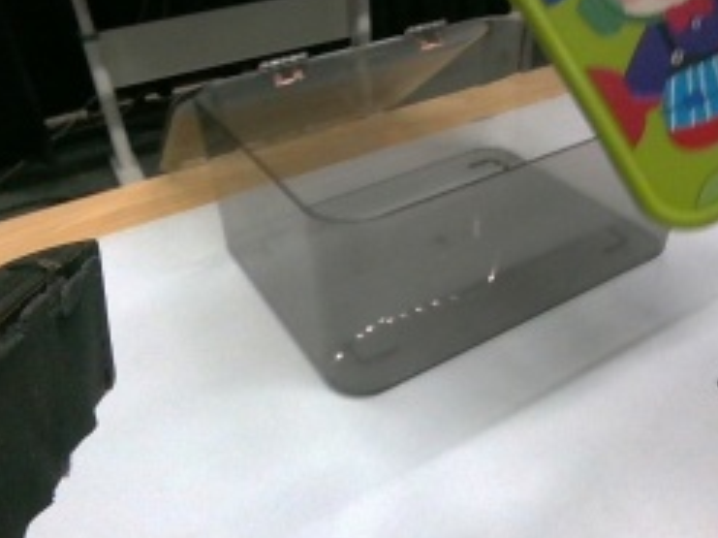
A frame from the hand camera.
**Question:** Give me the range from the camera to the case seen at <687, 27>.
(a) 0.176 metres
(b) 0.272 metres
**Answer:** (a) 0.176 metres

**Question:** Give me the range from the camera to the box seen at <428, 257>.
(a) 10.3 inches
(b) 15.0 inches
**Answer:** (a) 10.3 inches

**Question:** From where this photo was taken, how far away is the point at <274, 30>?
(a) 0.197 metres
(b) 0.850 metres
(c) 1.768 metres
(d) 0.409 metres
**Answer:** (c) 1.768 metres

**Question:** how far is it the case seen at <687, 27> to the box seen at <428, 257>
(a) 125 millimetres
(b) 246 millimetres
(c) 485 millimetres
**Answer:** (a) 125 millimetres

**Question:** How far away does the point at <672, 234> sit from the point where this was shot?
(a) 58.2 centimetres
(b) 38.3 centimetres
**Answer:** (b) 38.3 centimetres

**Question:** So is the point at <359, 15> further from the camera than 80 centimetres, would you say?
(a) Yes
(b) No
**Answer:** (a) Yes

